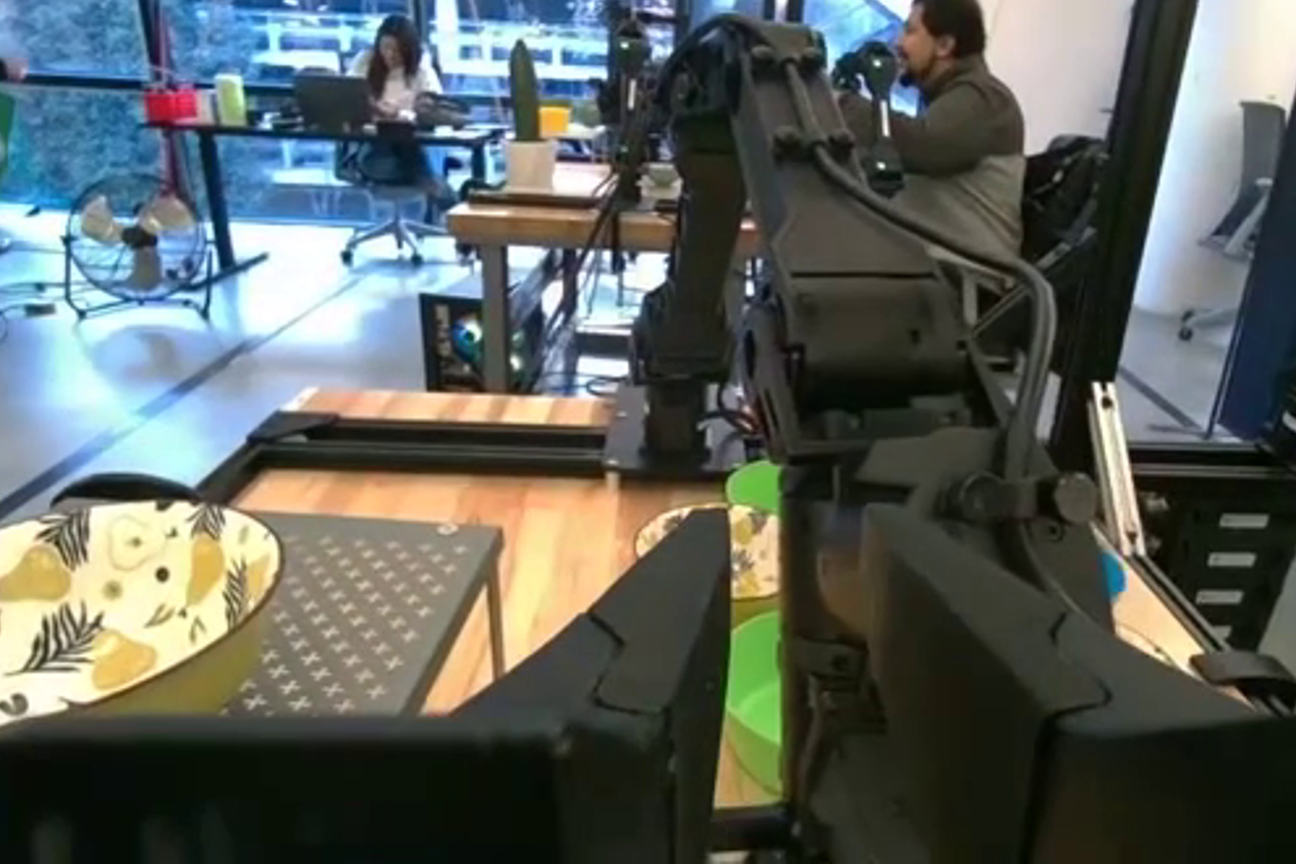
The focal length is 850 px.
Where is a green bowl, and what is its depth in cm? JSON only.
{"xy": [752, 676], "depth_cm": 50.4}
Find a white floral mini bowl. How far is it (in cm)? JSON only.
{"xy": [87, 611], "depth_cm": 30.4}
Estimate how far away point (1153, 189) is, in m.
0.696
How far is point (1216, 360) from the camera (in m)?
3.539
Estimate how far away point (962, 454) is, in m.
0.235
